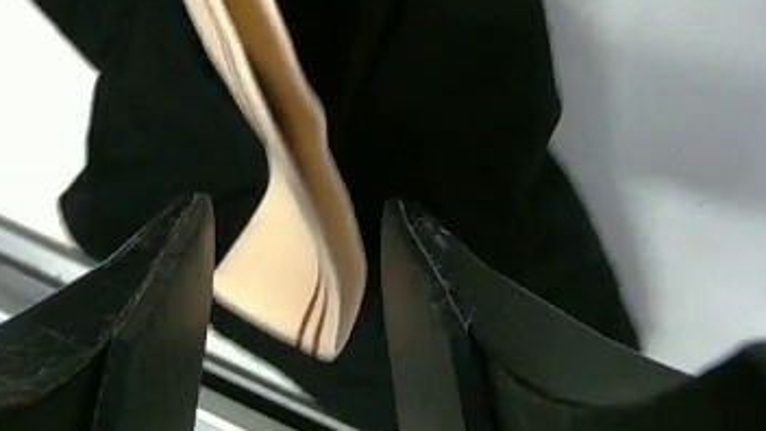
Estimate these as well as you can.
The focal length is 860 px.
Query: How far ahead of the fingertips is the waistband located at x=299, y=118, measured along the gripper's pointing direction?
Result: 1.6 centimeters.
